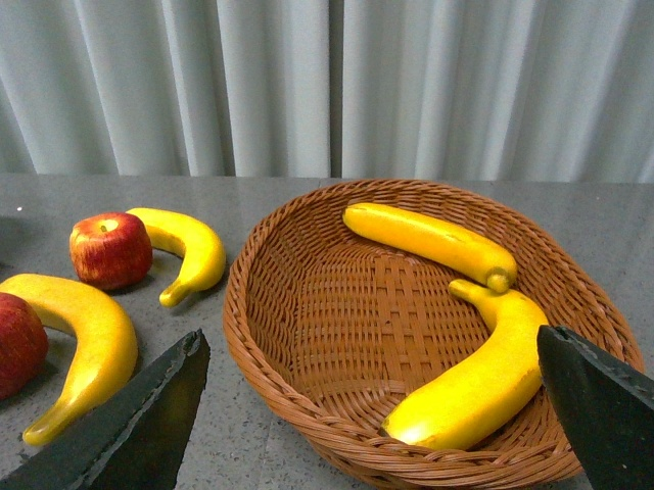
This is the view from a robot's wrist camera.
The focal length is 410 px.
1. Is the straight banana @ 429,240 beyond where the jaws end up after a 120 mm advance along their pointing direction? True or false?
true
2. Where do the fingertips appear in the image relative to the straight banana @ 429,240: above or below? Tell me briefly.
In the image, the fingertips are below the straight banana @ 429,240.
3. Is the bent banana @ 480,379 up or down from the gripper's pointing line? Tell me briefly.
You'd move down.
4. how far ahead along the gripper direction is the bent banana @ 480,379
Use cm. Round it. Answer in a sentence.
In the pointing direction, the distance still to close between the jaws and the bent banana @ 480,379 is 9 cm.
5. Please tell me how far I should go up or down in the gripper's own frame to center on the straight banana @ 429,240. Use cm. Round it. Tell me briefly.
You'd move 11 cm down.
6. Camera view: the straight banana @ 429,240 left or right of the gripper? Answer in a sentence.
To bring the tool in line with the straight banana @ 429,240, nudge it right.
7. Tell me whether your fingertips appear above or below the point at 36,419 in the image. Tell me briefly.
In the image, the fingertips are above the point at 36,419.
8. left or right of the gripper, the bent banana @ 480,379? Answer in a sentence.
The side of the gripper that the bent banana @ 480,379 is on is the right.
